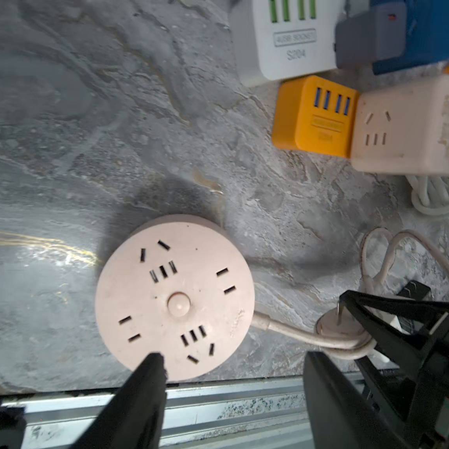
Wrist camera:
<question>For the fingers to point straight at the orange cube socket, how much horizontal and vertical travel is needed, in centimetres?</question>
<answer>5.6 centimetres to the right and 6.8 centimetres up</answer>
<question>If we only count the gripper's forward direction, how far is the orange cube socket from the fingertips, in centimetres?</question>
<answer>around 14.2 centimetres</answer>
